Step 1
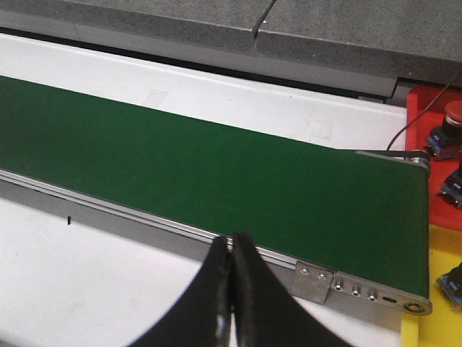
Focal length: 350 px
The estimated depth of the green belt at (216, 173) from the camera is 392 mm.
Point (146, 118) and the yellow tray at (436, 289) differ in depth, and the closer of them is the yellow tray at (436, 289).
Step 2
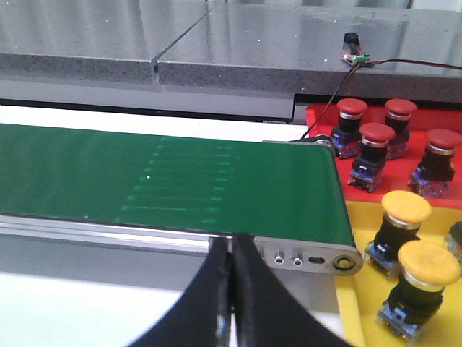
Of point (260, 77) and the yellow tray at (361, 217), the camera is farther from point (260, 77).
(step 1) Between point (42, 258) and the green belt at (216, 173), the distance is 222 mm.
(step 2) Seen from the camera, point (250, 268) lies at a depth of 89 mm.
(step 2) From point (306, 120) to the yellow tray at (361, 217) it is 220 mm.
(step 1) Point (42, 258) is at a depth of 409 mm.
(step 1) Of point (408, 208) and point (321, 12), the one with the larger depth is point (321, 12).
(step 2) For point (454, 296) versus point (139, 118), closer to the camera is point (454, 296).
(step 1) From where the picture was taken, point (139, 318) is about 359 mm away.
